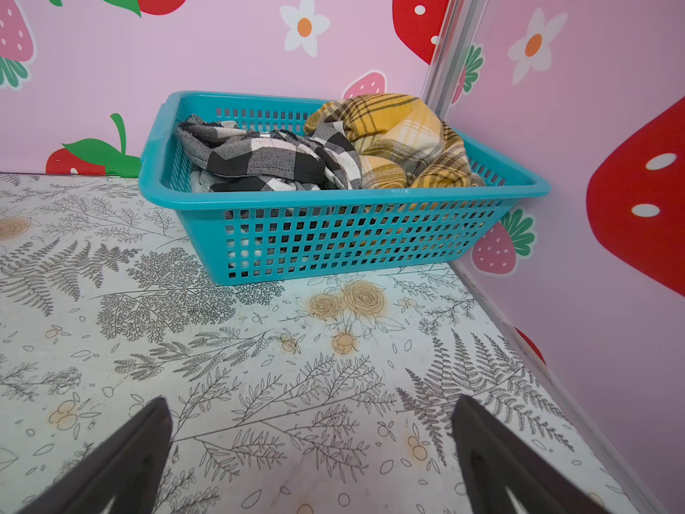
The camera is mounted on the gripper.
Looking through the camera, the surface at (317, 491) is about 17 cm away.
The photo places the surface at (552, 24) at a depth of 31 cm.
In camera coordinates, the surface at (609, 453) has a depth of 25 cm.
